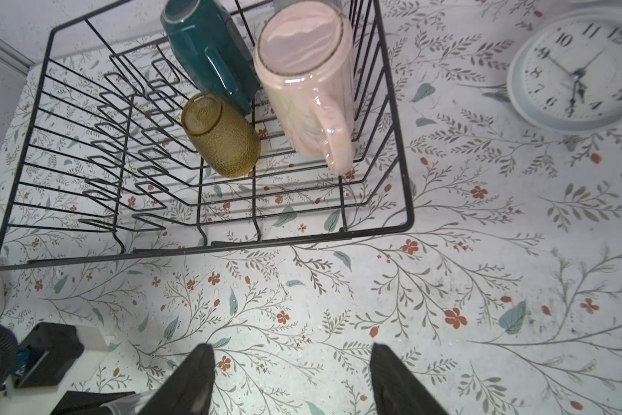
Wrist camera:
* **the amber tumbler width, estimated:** 6.2 centimeters
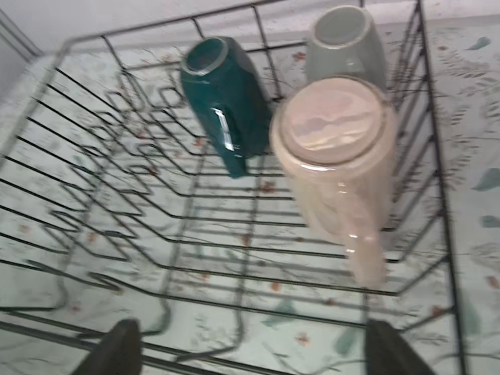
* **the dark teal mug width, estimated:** 7.0 centimeters
